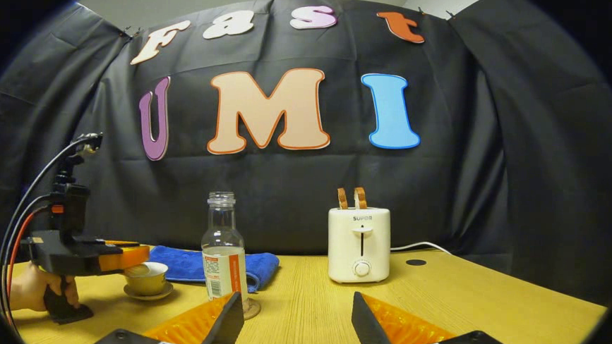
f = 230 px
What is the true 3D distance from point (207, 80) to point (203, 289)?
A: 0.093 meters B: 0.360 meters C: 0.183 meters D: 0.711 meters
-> D: 0.711 meters
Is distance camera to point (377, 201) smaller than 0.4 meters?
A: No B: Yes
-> A: No
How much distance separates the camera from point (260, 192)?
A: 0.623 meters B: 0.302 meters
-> A: 0.623 meters
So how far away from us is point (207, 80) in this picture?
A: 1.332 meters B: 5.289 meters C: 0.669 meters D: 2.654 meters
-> C: 0.669 meters
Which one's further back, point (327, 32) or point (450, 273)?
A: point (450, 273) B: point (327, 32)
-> B: point (327, 32)
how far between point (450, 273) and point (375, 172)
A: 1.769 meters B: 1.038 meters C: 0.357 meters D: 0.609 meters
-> C: 0.357 meters
